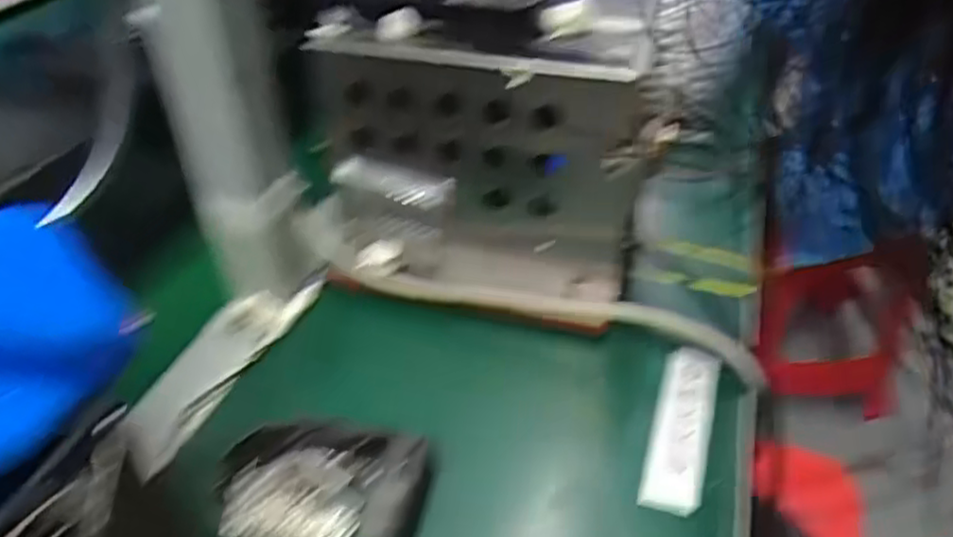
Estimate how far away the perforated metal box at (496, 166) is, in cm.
45.5
